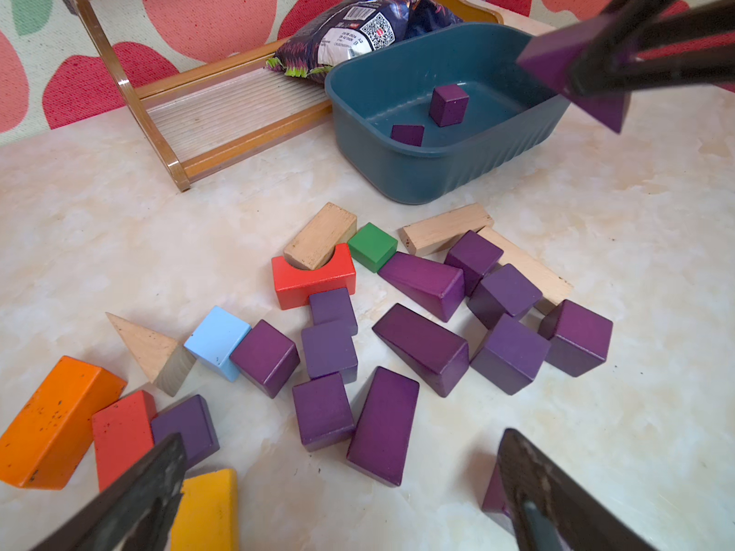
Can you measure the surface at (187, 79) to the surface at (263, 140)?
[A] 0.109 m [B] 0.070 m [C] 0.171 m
[C]
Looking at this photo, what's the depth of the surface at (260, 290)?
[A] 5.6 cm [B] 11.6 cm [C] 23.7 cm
[C]
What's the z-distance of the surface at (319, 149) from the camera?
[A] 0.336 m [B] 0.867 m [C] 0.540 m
[A]
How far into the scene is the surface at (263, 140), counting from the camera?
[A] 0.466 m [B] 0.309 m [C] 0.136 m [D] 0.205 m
[B]
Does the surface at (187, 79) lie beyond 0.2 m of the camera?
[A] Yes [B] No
[A]
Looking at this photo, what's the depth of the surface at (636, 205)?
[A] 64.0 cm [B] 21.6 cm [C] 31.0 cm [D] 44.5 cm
[C]
